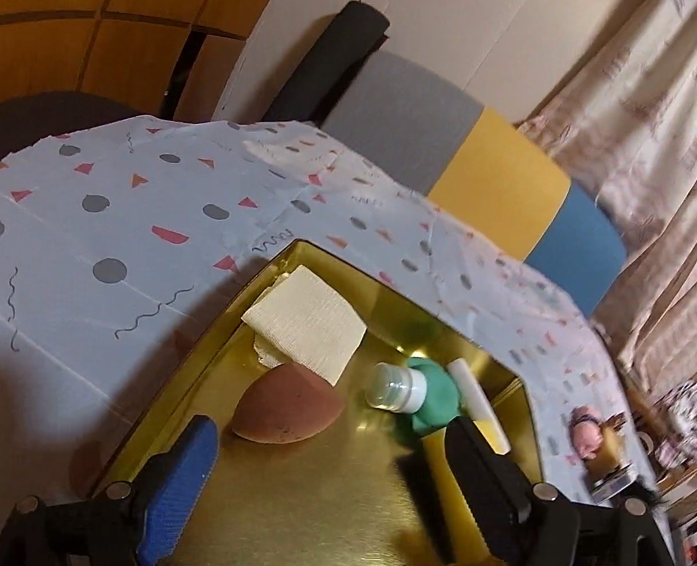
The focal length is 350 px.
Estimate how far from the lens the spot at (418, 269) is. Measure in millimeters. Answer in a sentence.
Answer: The depth of the spot at (418, 269) is 527 millimeters.
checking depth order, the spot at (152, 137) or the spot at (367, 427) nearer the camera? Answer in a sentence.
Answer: Of the spot at (152, 137) and the spot at (367, 427), the lower depth value goes to the spot at (367, 427).
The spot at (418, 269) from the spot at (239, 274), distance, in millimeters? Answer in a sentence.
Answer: A straight line from the spot at (418, 269) to the spot at (239, 274) would be 298 millimeters long.
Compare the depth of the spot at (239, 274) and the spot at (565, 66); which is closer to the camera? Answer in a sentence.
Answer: Of the spot at (239, 274) and the spot at (565, 66), the one in front from the camera's view is the spot at (239, 274).
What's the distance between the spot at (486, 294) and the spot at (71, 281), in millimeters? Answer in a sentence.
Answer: The straight-line distance between the spot at (486, 294) and the spot at (71, 281) is 666 millimeters.
